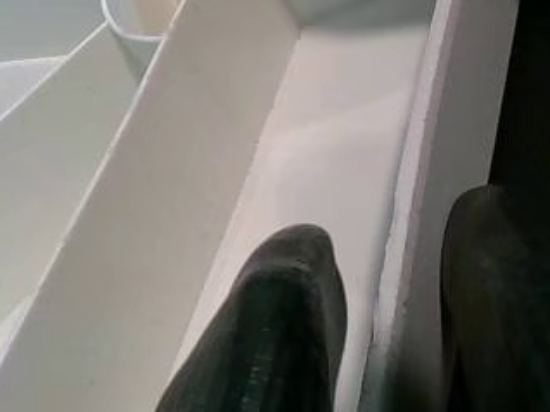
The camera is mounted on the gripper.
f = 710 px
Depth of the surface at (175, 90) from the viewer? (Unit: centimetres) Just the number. 14.0
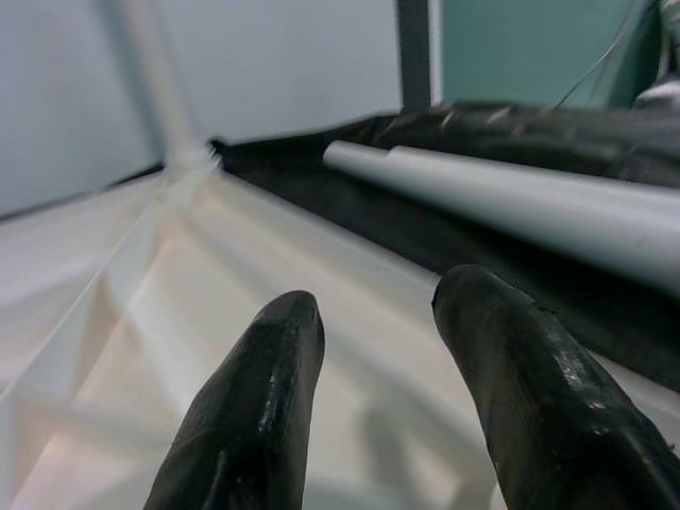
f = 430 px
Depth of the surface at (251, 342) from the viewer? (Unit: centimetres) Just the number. 7.2
